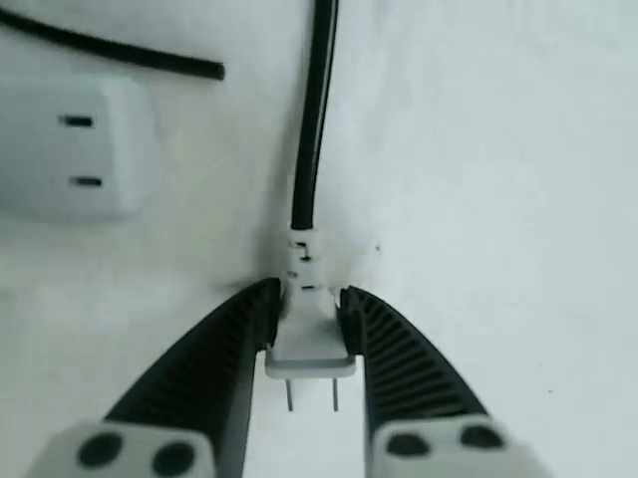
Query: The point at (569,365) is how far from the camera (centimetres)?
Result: Approximately 14.8 centimetres
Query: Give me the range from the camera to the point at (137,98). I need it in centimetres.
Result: Approximately 9.7 centimetres
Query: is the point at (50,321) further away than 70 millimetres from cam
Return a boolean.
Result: True
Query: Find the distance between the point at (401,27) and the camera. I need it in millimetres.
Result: Approximately 107 millimetres
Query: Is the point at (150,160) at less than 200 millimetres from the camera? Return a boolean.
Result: True
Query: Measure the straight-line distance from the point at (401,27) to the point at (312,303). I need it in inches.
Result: Approximately 2.9 inches
